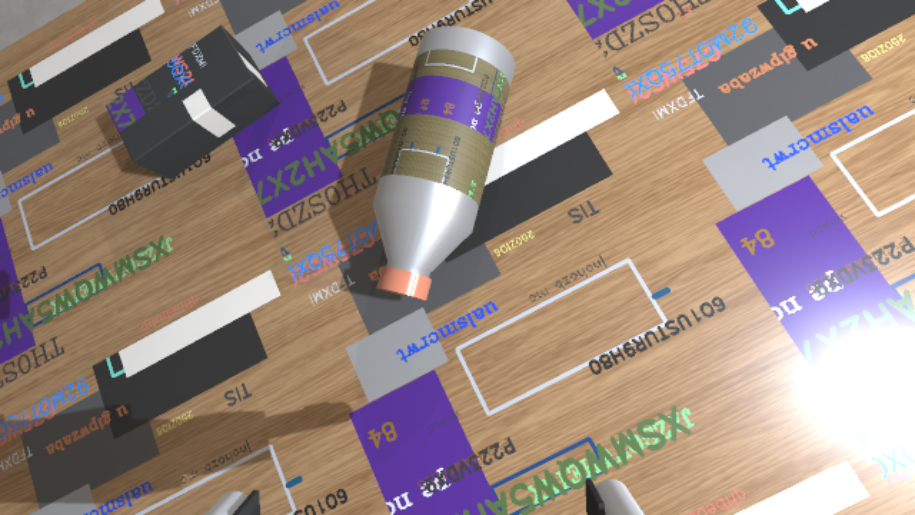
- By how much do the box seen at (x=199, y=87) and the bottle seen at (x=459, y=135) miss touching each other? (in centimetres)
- 11 cm.
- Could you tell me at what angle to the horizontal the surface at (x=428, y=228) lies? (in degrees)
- 39 degrees.
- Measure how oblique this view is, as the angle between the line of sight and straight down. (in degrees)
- 14 degrees.
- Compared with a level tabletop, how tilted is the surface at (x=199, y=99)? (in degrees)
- 0 degrees.
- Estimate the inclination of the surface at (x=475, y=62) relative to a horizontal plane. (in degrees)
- 26 degrees.
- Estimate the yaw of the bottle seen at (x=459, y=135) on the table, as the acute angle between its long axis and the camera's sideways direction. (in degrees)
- 75 degrees.
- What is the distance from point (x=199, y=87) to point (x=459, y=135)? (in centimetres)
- 19 cm.
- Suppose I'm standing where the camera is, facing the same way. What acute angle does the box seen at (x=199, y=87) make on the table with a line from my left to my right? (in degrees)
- 33 degrees.
